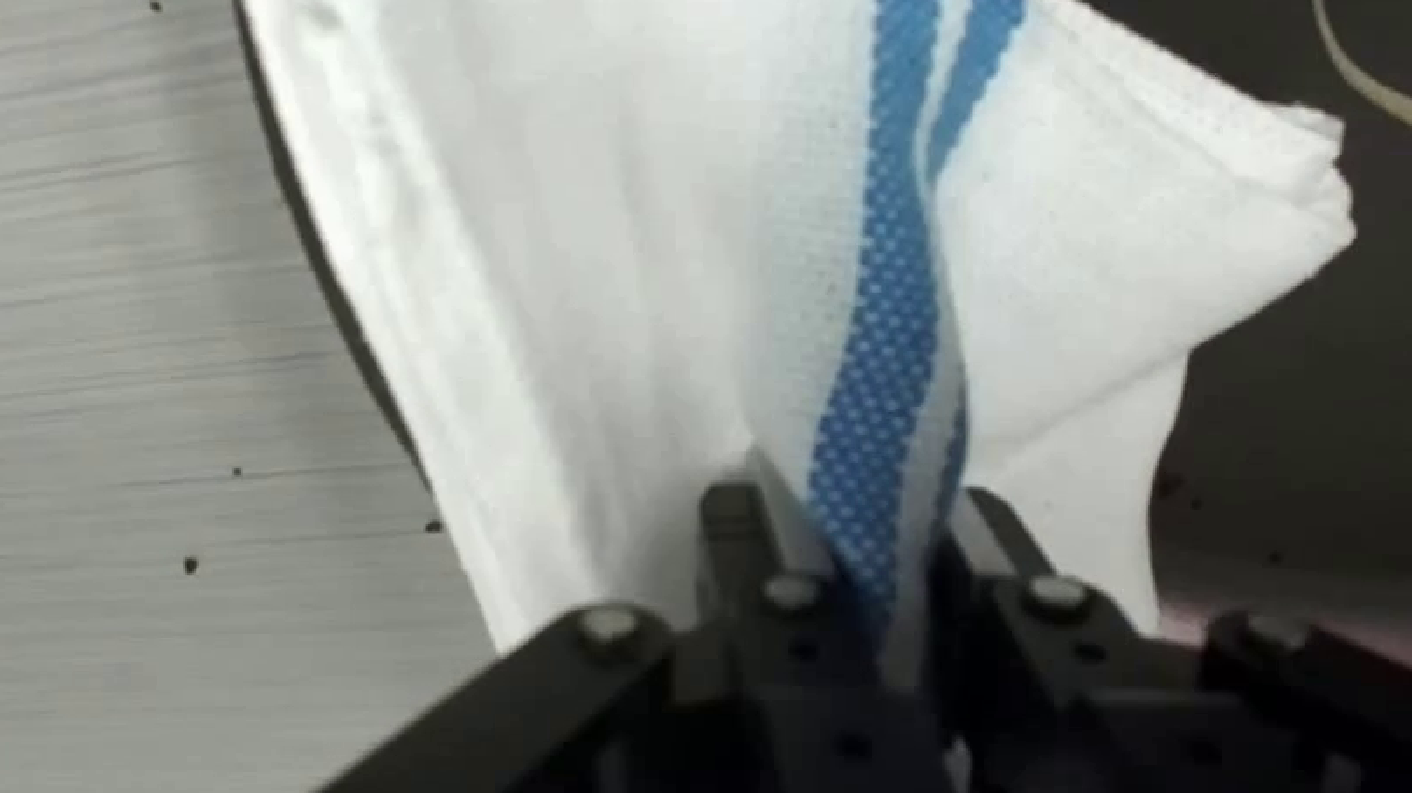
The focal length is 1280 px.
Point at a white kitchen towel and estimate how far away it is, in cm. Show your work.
Location: (766, 189)
Edge pixels: (322, 242), (1347, 205)
Size in pixels = √((1347 − 322)² + (242 − 205)²) = 1026 px
Actual size ≈ 13.3 cm
Distance = focal length × actual size ÷ size in pixels = 1280 × 13.3 ÷ 1026 = 16.6 cm
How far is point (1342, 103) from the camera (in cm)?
18.5
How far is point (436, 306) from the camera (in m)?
0.156
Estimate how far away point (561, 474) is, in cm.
16.0
